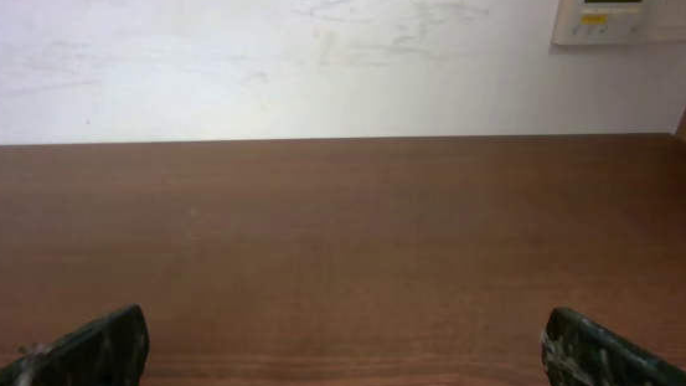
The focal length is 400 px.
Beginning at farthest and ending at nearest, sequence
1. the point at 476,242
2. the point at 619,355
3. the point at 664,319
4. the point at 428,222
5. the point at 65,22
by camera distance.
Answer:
the point at 65,22 → the point at 428,222 → the point at 476,242 → the point at 664,319 → the point at 619,355

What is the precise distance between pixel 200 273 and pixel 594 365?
340 millimetres

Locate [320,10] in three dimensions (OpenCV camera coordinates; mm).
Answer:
(-30, -243, 532)

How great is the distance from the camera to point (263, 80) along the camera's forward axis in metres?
0.575

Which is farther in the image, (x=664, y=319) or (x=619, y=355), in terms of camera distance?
(x=664, y=319)

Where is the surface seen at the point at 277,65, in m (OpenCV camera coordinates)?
(-0.092, -0.180, 0.566)

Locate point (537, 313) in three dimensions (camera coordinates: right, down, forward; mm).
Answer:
(156, 96, 321)

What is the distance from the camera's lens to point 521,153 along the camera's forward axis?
1.904 ft

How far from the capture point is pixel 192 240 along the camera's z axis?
0.406 metres

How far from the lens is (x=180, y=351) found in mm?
293

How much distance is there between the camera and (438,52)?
566 mm

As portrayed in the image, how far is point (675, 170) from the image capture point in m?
0.534

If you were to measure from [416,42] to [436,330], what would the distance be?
1.326 ft

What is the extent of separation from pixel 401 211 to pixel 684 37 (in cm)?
50.0

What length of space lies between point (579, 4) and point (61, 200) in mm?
703

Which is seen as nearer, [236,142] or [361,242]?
[361,242]

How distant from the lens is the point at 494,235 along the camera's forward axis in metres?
0.412

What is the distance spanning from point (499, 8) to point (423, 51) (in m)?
0.114

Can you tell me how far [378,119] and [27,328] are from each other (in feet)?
1.561

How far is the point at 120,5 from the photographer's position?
20.42 inches

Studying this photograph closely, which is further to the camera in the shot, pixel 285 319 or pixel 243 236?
pixel 243 236

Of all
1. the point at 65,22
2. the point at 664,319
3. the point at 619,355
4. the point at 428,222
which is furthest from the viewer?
the point at 65,22

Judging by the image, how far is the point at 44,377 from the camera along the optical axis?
2.55 inches
